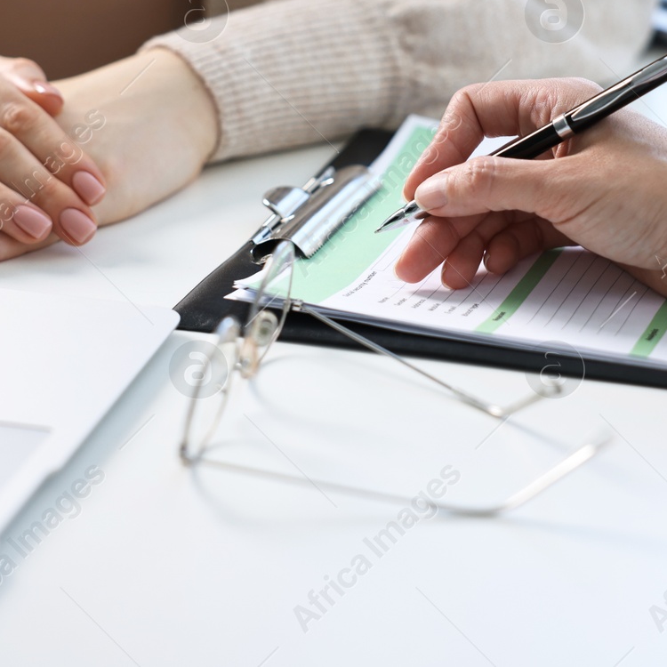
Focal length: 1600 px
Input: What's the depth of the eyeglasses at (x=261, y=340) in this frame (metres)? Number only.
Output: 0.610
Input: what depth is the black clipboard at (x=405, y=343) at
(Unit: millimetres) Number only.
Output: 624
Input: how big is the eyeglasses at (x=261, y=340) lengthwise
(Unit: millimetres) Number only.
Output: 154
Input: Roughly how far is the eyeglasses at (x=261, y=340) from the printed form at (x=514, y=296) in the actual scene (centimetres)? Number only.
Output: 11.1
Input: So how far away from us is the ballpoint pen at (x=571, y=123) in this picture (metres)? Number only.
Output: 0.665
